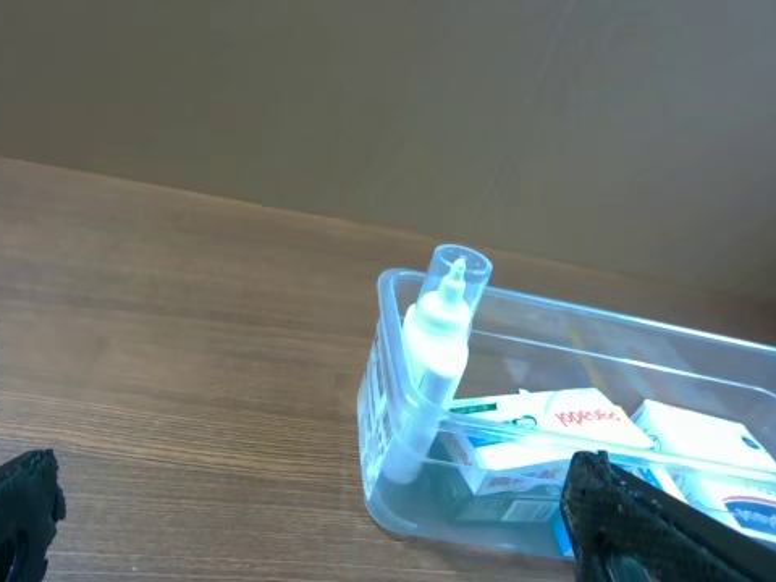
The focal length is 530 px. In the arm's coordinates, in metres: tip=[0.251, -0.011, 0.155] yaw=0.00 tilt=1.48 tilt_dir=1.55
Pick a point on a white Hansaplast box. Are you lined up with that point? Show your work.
White Hansaplast box: pixel (768, 511)
Where the gripper would land if it went straight down: below the picture
Error right in the picture ≈ 0.300 m
Error up in the picture ≈ 0.129 m
Picture right, in the arm's axes = (cos(yaw), sin(yaw)) = (cos(0.00), sin(0.00)) = (1.000, 0.000)
Picture up, in the arm's axes = (-sin(yaw), cos(yaw)) = (0.000, 1.000)
Move = error right × picture right + error up × picture up = 0.300 × (1.000, 0.000) + 0.129 × (0.000, 1.000) = (0.300, 0.129) m
Target = tip + move = (0.251, -0.011) + (0.300, 0.129) = (0.551, 0.118) m
Length of the move = √(0.300² + 0.129²) = 0.327 m
Lined up (within 0.02 m)? 0.327 ≥ 0.02, so no
